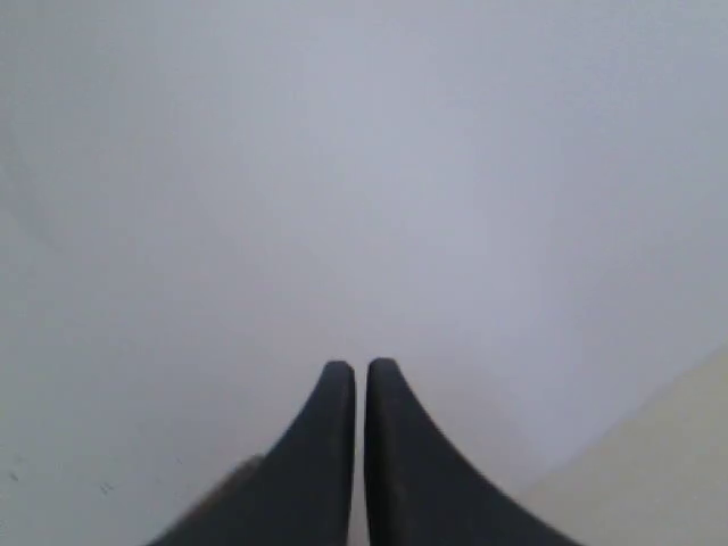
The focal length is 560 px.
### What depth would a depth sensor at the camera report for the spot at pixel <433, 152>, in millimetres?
483 millimeters

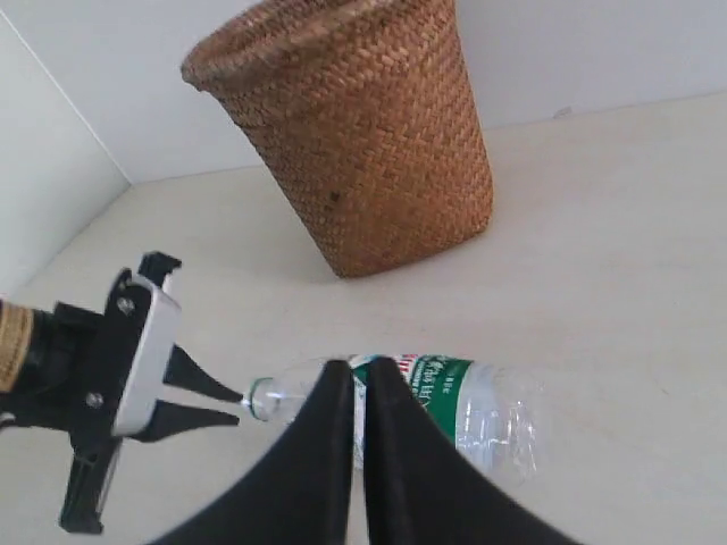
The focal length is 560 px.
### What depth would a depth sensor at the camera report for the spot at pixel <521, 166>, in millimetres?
642 millimeters

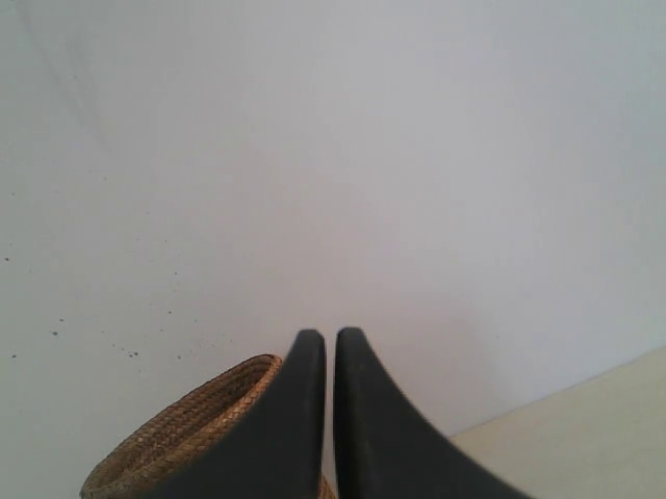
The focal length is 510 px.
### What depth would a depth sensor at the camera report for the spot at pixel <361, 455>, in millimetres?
70 millimeters

